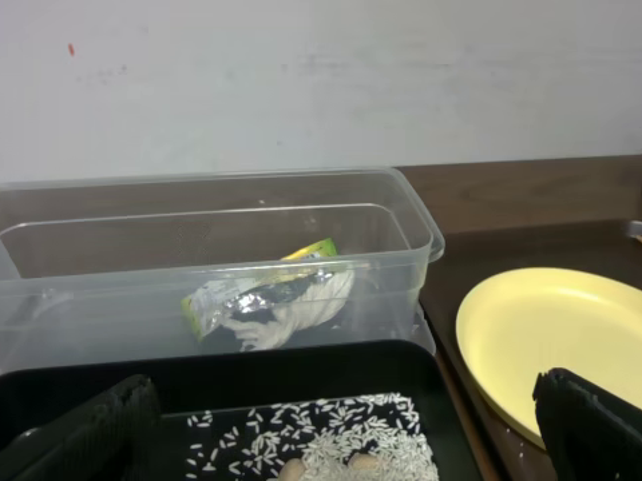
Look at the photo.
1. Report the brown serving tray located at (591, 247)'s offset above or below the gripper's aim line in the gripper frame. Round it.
13 cm down
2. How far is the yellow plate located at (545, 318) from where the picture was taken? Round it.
35 cm
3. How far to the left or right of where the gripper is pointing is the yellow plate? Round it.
16 cm to the right
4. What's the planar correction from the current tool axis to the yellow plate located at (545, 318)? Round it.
16 cm to the right, then 14 cm down
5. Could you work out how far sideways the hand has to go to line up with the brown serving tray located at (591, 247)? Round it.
25 cm to the right
